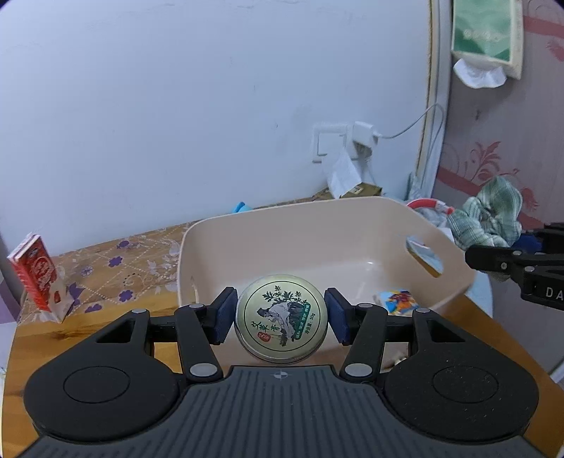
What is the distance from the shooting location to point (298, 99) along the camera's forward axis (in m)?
0.504

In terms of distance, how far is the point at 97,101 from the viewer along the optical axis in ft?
1.133

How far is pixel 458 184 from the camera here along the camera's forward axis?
642 millimetres

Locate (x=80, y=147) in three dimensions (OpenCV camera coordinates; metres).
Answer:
(-0.378, -0.156, 0.371)

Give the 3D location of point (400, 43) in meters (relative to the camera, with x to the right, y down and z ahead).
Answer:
(0.316, -0.492, 0.507)

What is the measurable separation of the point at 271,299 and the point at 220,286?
0.242m

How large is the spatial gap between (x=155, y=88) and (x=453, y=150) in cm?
77.7

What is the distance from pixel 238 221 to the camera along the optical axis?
323mm

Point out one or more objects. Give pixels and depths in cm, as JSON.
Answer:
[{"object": "beige plastic bin", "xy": [353, 218], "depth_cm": 37.4}, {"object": "cloth", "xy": [488, 217], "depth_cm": 16.6}, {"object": "wooden table", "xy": [88, 324], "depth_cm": 29.1}, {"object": "round gold tin", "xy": [281, 319], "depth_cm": 12.8}, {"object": "small colourful packet", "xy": [397, 299], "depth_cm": 31.6}]

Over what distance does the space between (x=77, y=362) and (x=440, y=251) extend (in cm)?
34.9

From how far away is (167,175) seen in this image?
0.479 metres

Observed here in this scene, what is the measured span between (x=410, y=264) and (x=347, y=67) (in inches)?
17.72

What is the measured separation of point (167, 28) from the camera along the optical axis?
331mm

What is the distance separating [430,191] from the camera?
2.449 feet

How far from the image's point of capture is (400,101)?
1.977 feet

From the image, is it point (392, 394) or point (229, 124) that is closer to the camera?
point (392, 394)

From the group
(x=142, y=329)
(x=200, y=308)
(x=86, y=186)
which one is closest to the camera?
(x=142, y=329)

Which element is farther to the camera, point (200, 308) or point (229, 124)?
point (229, 124)
